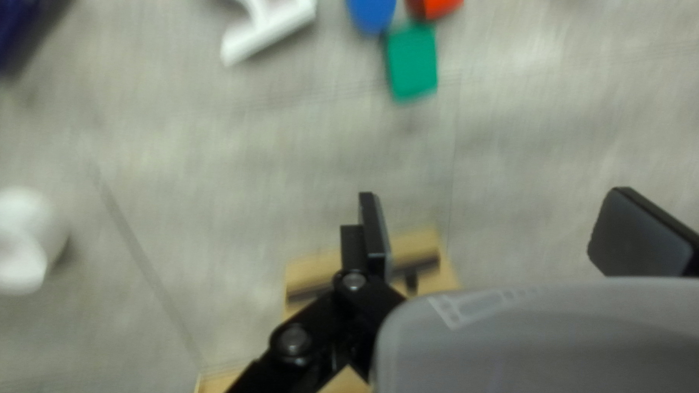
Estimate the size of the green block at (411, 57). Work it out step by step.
Real size ≈ 4.7 cm
Endpoints: (409, 26), (414, 97)
Size in pixels = √((414 - 409)² + (97 - 26)²) = 71 px
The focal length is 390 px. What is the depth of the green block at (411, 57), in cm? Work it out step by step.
Depth = focal length · real size / size in pixels = 390 · 4.7 / 71 = 25.8 cm
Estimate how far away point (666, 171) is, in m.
0.377
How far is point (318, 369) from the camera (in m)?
0.103
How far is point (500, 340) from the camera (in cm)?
7.1
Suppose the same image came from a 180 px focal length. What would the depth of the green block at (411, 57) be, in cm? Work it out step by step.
Depth = focal length · real size / size in pixels = 180 · 4.7 / 71 = 11.9 cm
